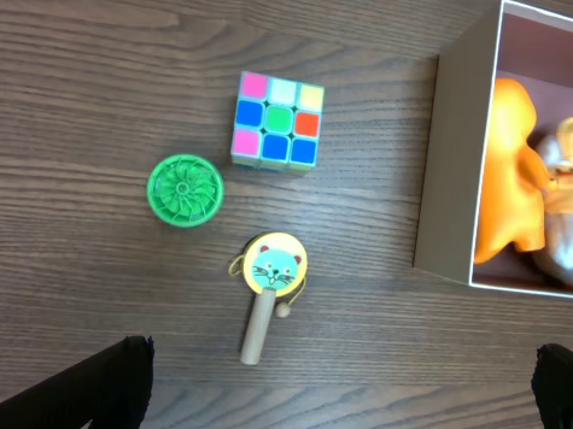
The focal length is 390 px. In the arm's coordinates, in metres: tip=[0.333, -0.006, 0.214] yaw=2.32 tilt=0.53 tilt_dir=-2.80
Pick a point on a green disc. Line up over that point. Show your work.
Green disc: at (183, 180)
Going straight down, the gripper lands at: (281, 268)
Offset right in the image ~ -0.070 m
Offset up in the image ~ 0.063 m
Image right, in the arm's axes = (cos(yaw), sin(yaw)) = (cos(2.32), sin(2.32)) = (-0.681, 0.732)
Image up, in the arm's axes = (-sin(yaw), cos(yaw)) = (-0.732, -0.681)
Move = offset right * image right + offset up * image up = -0.070 * (-0.681, 0.732) + 0.063 * (-0.732, -0.681) = (0.002, -0.094) m
Goal = tip + move = (0.333, -0.006) + (0.002, -0.094) = (0.335, -0.100) m
Distance to move = sqrt(0.002**2 + (-0.094)**2) = 0.094 m
Lined up before the move (within 0.02 m)? 0.094 >= 0.02, so no
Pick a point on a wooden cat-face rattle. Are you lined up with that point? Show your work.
Wooden cat-face rattle: at (275, 263)
Going straight down, the gripper lands at: (281, 268)
Offset right in the image ~ -0.004 m
Offset up in the image ~ 0.003 m
Image right, in the arm's axes = (cos(yaw), sin(yaw)) = (cos(2.32), sin(2.32)) = (-0.681, 0.732)
Image up, in the arm's axes = (-sin(yaw), cos(yaw)) = (-0.732, -0.681)
Move = offset right * image right + offset up * image up = -0.004 * (-0.681, 0.732) + 0.003 * (-0.732, -0.681) = (0.001, -0.005) m
Goal = tip + move = (0.333, -0.006) + (0.001, -0.005) = (0.334, -0.011) m
Distance to move = sqrt(0.001**2 + (-0.005)**2) = 0.005 m
Lined up (within 0.02 m)? 0.005 < 0.02, so yes
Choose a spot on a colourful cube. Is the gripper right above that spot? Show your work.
Colourful cube: at (278, 119)
Going straight down, the gripper lands at: (281, 268)
Offset right in the image ~ -0.007 m
Offset up in the image ~ 0.102 m
Image right, in the arm's axes = (cos(yaw), sin(yaw)) = (cos(2.32), sin(2.32)) = (-0.681, 0.732)
Image up, in the arm's axes = (-sin(yaw), cos(yaw)) = (-0.732, -0.681)
Move = offset right * image right + offset up * image up = -0.007 * (-0.681, 0.732) + 0.102 * (-0.732, -0.681) = (-0.070, -0.075) m
Goal = tip + move = (0.333, -0.006) + (-0.070, -0.075) = (0.263, -0.081) m
Distance to move = sqrt((-0.070)**2 + (-0.075)**2) = 0.103 m
Lined up (within 0.02 m)? 0.103 >= 0.02, so no
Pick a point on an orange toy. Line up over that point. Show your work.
Orange toy: at (516, 176)
Going straight down, the gripper lands at: (281, 268)
Offset right in the image ~ 0.167 m
Offset up in the image ~ 0.070 m
Image right, in the arm's axes = (cos(yaw), sin(yaw)) = (cos(2.32), sin(2.32)) = (-0.681, 0.732)
Image up, in the arm's axes = (-sin(yaw), cos(yaw)) = (-0.732, -0.681)
Move = offset right * image right + offset up * image up = 0.167 * (-0.681, 0.732) + 0.070 * (-0.732, -0.681) = (-0.165, 0.075) m
Goal = tip + move = (0.333, -0.006) + (-0.165, 0.075) = (0.168, 0.069) m
Distance to move = sqrt((-0.165)**2 + 0.075**2) = 0.181 m
Lined up before the move (within 0.02 m)? 0.181 >= 0.02, so no
